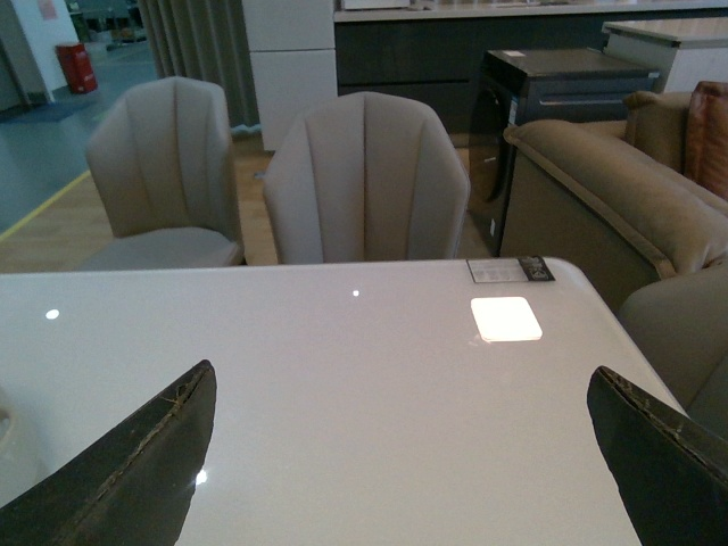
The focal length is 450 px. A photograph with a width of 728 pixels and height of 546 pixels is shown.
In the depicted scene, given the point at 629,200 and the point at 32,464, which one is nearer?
the point at 32,464

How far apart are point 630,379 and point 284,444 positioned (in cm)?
44.2

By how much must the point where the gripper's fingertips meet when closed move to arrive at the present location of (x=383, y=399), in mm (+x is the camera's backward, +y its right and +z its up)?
(-456, 16, -127)

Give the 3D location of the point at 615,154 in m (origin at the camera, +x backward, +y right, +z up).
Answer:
(-1.294, 0.724, 0.358)

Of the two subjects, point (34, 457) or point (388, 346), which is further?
point (388, 346)

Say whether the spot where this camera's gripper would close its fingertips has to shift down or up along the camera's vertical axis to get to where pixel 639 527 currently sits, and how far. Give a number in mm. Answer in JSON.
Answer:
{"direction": "down", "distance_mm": 24}

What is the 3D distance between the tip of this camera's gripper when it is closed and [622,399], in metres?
0.044

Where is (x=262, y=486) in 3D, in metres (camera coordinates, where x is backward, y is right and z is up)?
(-0.449, -0.102, -0.207)

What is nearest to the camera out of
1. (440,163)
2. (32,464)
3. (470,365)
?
(32,464)

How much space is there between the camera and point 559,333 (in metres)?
0.660

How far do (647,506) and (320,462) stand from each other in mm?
435

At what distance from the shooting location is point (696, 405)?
639 mm

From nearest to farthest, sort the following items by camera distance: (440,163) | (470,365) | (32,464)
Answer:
(32,464) < (470,365) < (440,163)

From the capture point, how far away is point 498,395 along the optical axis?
0.562 metres

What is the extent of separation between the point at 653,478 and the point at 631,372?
59.7 cm

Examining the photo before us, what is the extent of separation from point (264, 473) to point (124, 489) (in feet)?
1.423

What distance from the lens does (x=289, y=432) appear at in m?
0.510

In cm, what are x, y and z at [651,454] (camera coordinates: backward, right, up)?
(-8.0, 5.1, -3.2)

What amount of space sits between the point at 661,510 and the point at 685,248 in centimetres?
110.3

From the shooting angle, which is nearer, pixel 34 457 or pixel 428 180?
pixel 34 457

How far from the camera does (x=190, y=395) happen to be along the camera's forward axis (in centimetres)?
8.6

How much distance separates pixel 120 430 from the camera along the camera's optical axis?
0.248 feet

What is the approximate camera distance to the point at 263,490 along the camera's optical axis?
1.460ft

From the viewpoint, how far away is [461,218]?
102.0cm

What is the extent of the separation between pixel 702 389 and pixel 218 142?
124.7 centimetres

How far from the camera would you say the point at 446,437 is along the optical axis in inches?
20.00

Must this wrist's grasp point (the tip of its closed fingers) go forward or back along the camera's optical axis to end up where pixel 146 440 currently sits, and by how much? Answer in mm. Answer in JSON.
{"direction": "back", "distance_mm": 27}
